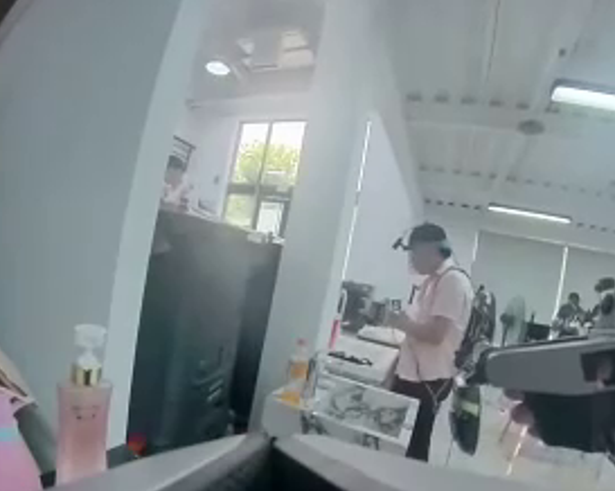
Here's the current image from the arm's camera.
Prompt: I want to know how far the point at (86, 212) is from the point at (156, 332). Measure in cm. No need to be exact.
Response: I'd say 43 cm.

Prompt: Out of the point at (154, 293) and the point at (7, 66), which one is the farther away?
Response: It's the point at (7, 66).

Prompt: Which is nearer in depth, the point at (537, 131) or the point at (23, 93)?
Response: The point at (23, 93) is closer.

